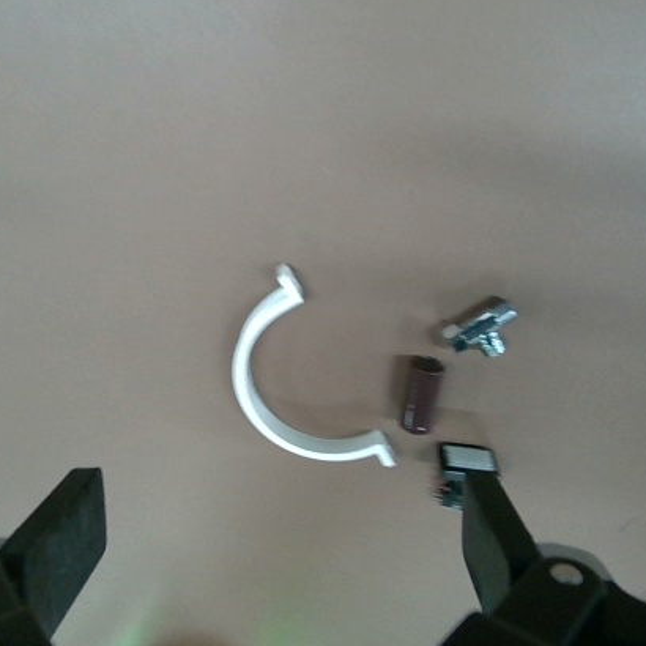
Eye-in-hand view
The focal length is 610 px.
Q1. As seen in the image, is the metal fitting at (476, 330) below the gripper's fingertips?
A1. nope

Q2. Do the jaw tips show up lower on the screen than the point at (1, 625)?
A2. nope

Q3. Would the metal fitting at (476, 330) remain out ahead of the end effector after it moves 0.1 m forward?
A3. yep

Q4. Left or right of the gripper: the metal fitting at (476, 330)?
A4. right

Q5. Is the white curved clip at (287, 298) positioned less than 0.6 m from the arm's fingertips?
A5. yep

